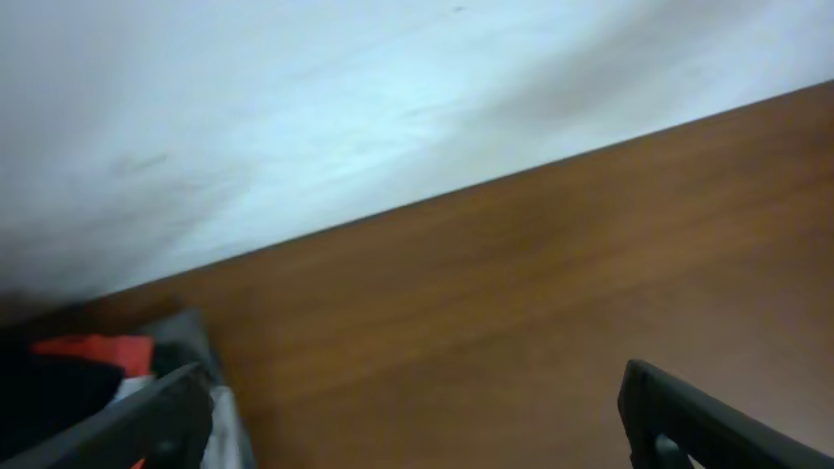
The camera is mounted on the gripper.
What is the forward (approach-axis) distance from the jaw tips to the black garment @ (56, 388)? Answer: approx. 129 mm
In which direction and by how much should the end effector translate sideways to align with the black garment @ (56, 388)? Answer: left by 234 mm
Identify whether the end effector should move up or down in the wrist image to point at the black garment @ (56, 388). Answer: down
